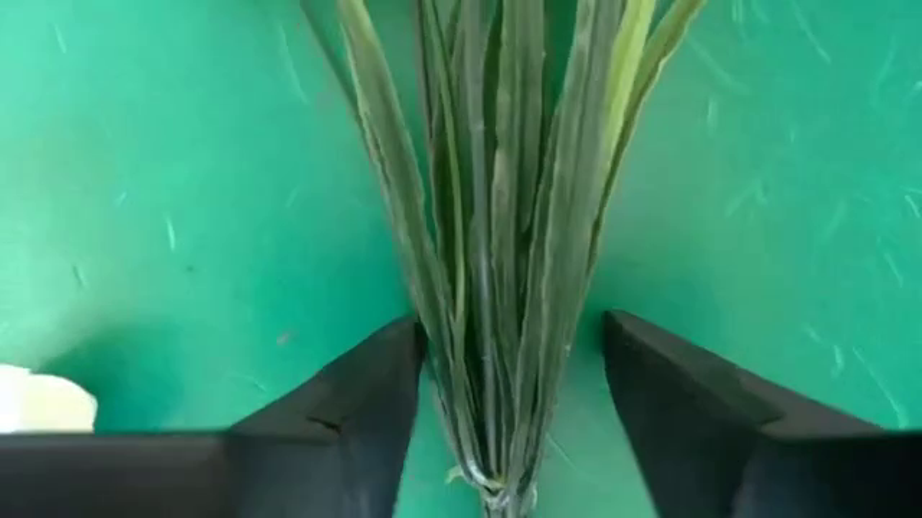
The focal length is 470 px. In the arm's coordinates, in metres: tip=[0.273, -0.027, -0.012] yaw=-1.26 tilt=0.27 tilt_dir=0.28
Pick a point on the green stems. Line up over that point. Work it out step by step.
Green stems: at (497, 259)
Where the gripper would land: (504, 335)
Error right in the picture: about -0.003 m
Error up in the picture: about 0.019 m
Picture right, in the arm's axes = (cos(yaw), sin(yaw)) = (cos(-1.26), sin(-1.26)) = (0.306, -0.952)
Picture up, in the arm's axes = (-sin(yaw), cos(yaw)) = (0.952, 0.306)
Move = error right * picture right + error up * picture up = -0.003 * (0.306, -0.952) + 0.019 * (0.952, 0.306) = (0.017, 0.009) m
New position = tip + move = (0.273, -0.027) + (0.017, 0.009) = (0.290, -0.018) m
Length of the move = sqrt(0.017^2 + 0.009^2) = 0.019 m
Lined up before moving (within 0.02 m)? 0.019 < 0.02, so yes
